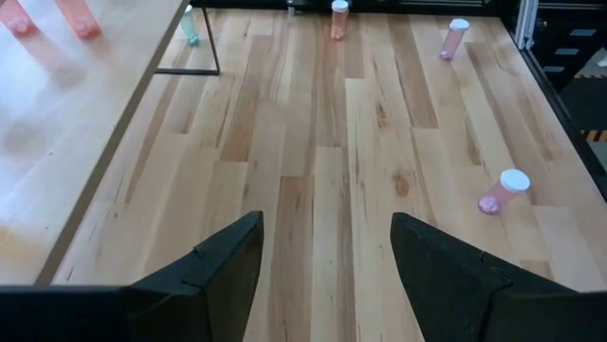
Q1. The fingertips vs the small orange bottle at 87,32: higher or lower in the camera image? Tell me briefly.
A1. The fingertips are lower in the camera image.

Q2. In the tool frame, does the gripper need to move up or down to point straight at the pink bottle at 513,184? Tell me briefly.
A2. Shift down.

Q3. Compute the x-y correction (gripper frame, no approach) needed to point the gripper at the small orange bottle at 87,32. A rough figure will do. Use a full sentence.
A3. The gripper should go 0.23 m to the left and 0.08 m up.

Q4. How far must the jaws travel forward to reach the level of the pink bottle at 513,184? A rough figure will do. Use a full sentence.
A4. In the pointing direction, the distance still to close between the jaws and the pink bottle at 513,184 is 0.20 m.

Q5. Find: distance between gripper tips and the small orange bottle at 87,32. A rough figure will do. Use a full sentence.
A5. The Euclidean distance from the gripper fingertips to the small orange bottle at 87,32 is 0.34 m.

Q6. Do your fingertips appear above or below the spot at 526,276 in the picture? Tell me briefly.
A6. The fingertips appear above the spot at 526,276 in the picture.

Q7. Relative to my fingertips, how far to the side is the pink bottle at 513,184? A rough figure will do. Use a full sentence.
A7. The horizontal offset in the image from the tool tip to the pink bottle at 513,184 is 0.20 m to the right.

